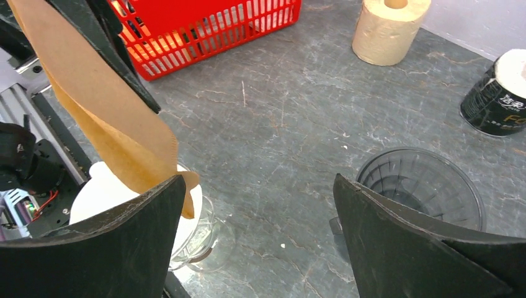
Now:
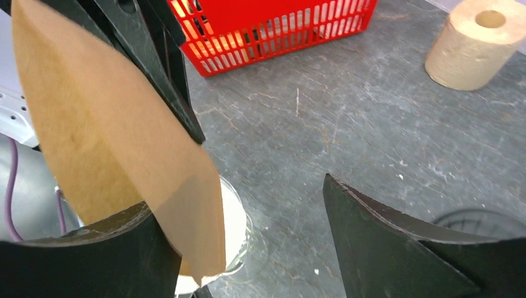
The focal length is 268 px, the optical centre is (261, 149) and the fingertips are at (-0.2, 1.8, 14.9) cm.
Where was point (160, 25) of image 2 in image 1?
[98, 13]
